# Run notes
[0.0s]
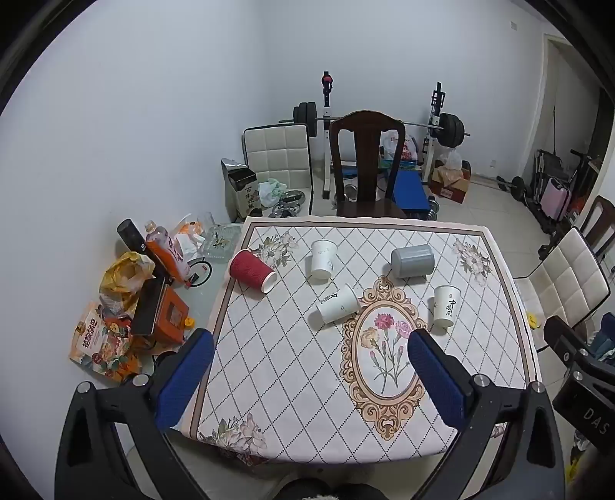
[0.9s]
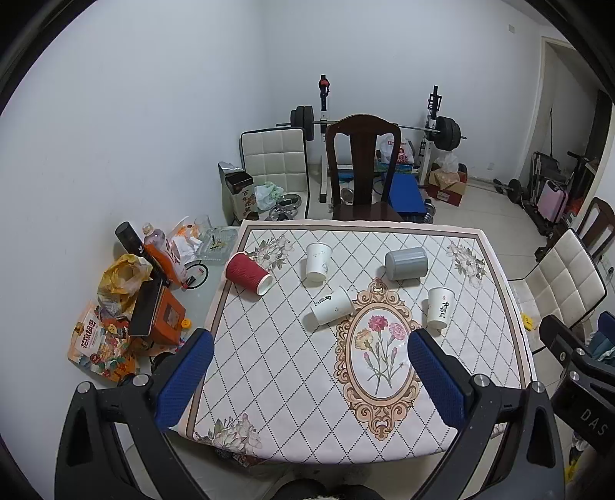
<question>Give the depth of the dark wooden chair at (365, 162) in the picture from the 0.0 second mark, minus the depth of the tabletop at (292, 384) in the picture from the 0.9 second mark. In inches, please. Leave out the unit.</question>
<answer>27.1</answer>
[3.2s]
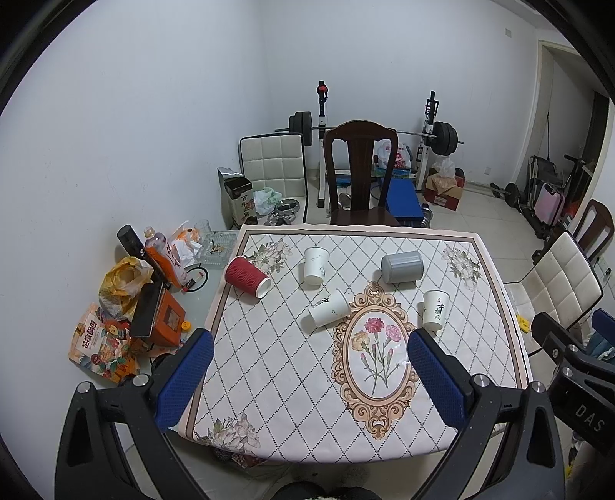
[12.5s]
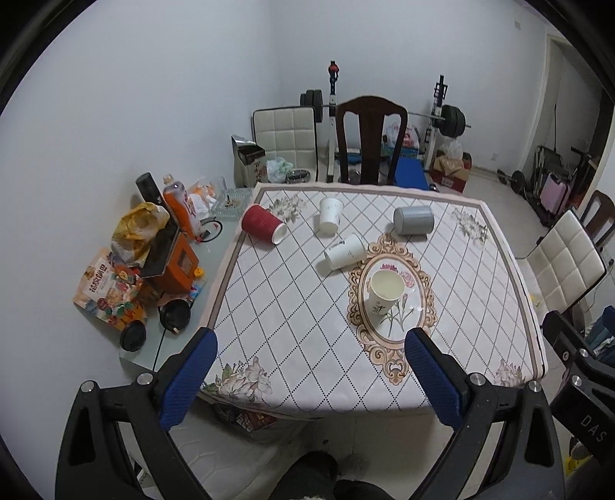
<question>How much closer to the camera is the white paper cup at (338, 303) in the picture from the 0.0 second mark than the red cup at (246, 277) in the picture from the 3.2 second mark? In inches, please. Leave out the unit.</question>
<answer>3.2</answer>
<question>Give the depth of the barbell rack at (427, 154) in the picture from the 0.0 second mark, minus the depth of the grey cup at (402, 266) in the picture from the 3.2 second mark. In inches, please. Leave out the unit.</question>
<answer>48.6</answer>
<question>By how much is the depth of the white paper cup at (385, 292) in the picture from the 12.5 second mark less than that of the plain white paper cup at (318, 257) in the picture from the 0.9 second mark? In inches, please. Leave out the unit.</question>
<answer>6.4</answer>
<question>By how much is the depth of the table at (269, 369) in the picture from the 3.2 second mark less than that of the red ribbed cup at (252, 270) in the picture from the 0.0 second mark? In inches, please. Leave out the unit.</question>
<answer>3.3</answer>
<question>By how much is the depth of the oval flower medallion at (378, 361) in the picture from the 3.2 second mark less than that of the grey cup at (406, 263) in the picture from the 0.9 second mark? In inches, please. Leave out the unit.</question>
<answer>2.9</answer>
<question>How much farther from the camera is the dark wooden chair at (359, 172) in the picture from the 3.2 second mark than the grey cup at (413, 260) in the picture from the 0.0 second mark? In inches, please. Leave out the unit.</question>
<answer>25.4</answer>
